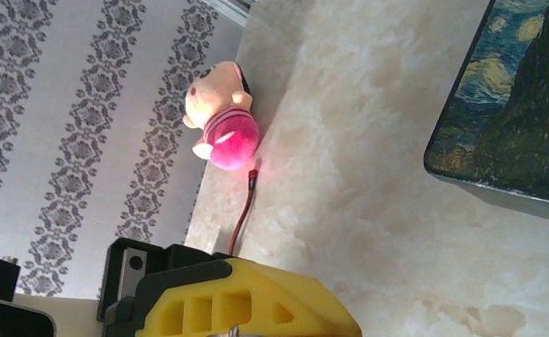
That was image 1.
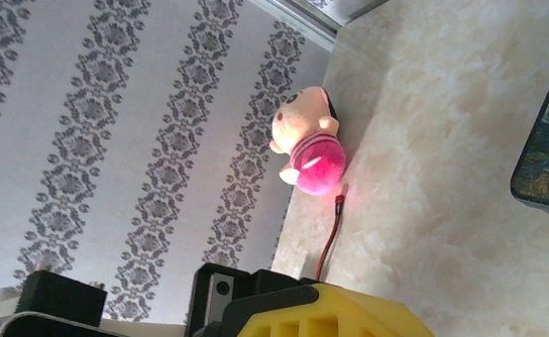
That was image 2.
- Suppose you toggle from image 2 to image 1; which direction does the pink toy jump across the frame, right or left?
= left
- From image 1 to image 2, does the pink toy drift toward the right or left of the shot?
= right
